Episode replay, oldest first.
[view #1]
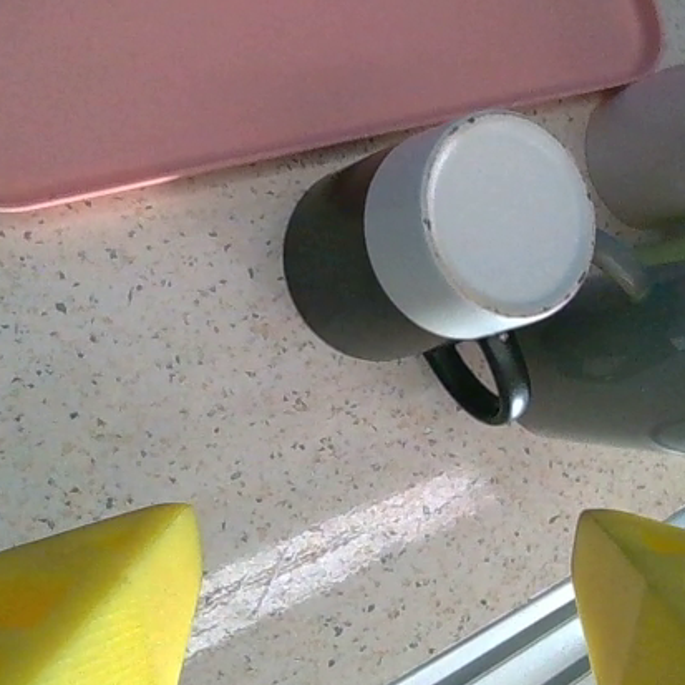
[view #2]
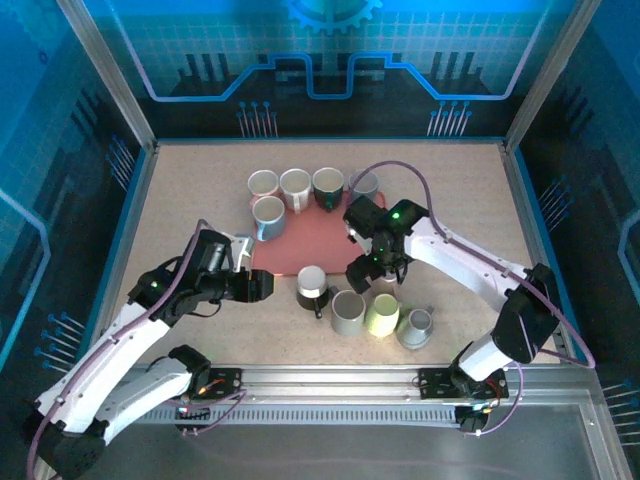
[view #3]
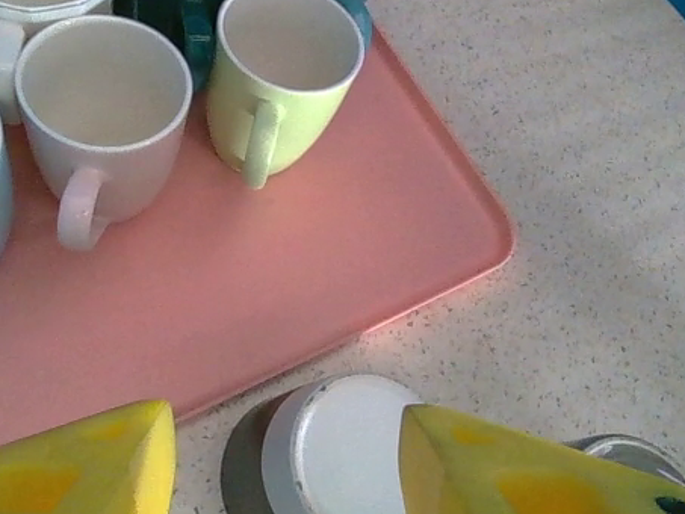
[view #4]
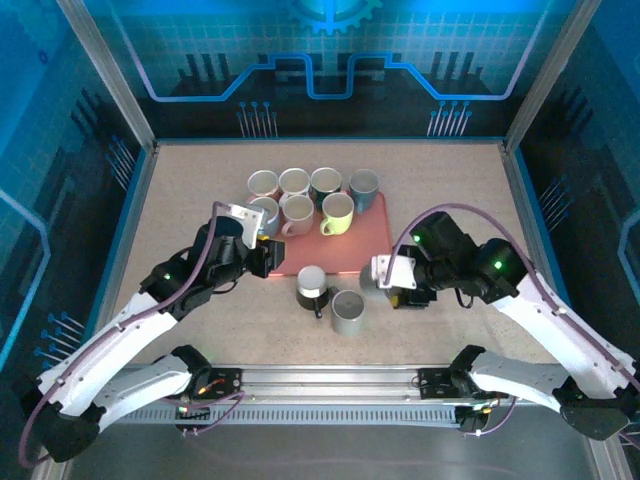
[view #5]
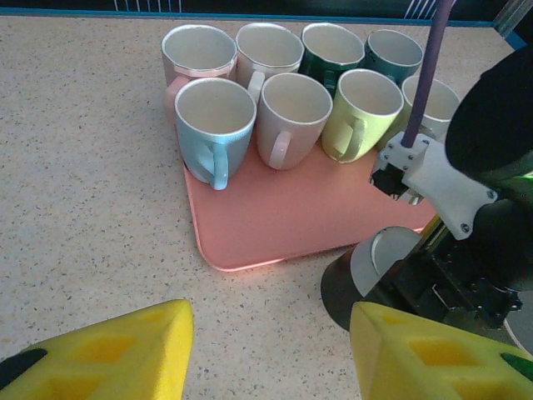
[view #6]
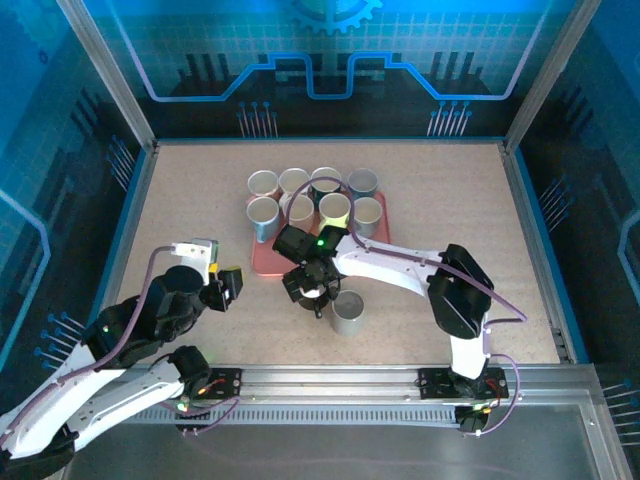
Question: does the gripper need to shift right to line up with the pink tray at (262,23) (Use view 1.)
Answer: No.

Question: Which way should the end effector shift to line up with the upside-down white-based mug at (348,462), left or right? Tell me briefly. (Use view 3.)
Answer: Should be right.

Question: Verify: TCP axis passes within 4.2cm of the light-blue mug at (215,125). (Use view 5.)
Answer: No.

